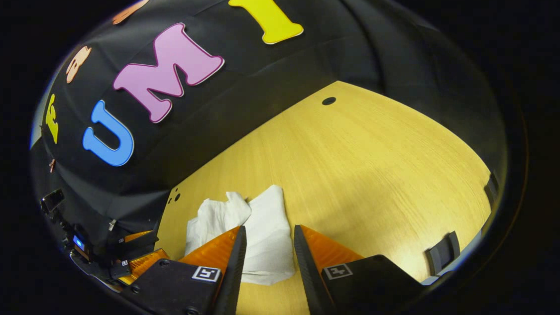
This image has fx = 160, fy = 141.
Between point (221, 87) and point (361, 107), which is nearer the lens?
point (361, 107)
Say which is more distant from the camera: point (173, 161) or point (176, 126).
point (173, 161)
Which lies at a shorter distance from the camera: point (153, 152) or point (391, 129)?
point (391, 129)
